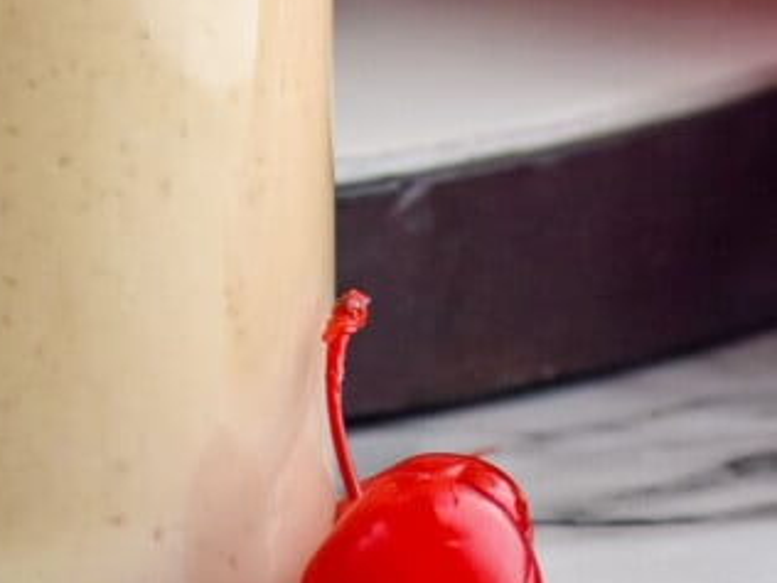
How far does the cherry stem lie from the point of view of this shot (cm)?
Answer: 57.0 centimetres
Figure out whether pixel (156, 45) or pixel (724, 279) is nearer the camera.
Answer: pixel (156, 45)
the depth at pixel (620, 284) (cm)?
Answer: 64.0 centimetres
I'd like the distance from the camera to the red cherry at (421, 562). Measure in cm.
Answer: 55.8 centimetres
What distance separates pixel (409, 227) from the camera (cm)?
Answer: 62.5 centimetres
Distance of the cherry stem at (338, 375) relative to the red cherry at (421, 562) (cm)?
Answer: 2.0 centimetres
